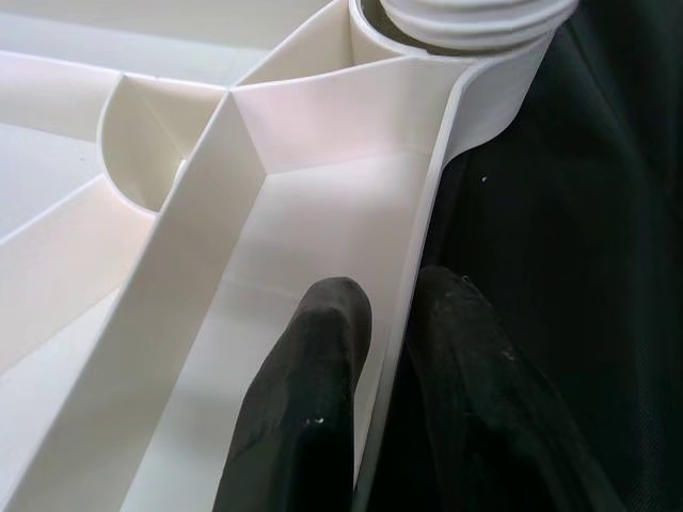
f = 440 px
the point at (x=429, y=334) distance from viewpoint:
7.5 centimeters
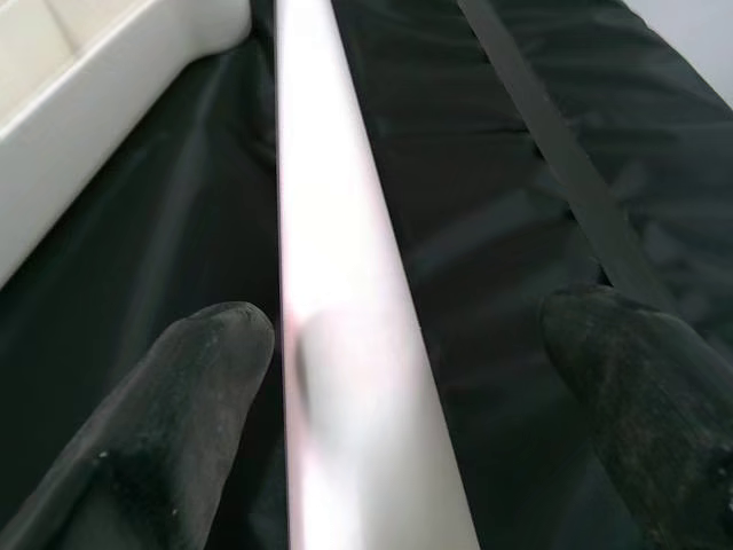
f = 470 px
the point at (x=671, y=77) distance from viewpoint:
22.5 centimeters
